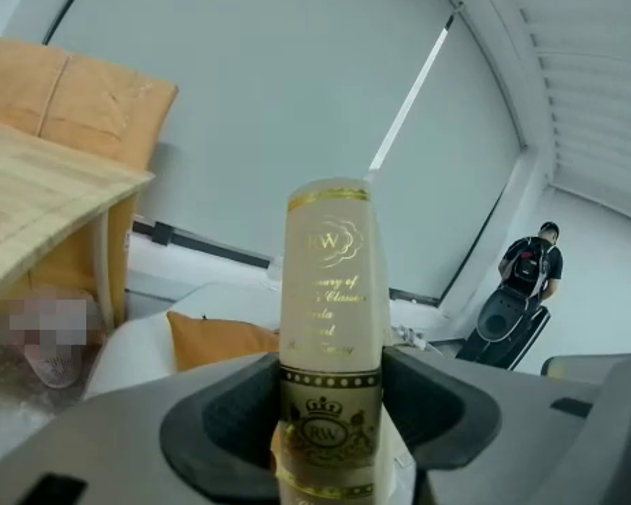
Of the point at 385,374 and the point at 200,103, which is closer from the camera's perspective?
the point at 385,374

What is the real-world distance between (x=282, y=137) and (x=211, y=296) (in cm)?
70.9

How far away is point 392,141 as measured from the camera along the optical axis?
3.395ft

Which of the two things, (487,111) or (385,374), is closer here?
(385,374)

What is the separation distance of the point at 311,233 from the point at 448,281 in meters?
2.48

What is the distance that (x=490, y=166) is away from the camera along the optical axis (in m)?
1.50

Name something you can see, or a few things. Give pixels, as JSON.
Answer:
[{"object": "person", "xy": [527, 266]}]

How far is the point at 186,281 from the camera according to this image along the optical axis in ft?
2.46

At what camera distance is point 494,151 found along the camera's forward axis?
4.718 ft

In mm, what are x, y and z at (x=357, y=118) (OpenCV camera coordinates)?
(204, -671, 910)

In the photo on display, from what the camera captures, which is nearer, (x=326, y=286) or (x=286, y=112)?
(x=326, y=286)

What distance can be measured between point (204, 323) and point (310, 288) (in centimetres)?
39.6

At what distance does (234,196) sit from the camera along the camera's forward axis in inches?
34.43

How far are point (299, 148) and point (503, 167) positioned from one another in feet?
7.25

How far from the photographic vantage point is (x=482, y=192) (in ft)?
5.29

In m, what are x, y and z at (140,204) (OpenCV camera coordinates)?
(-0.742, -0.201, 0.724)

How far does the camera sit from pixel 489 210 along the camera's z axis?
71.33 inches

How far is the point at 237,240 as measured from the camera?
3.171 ft
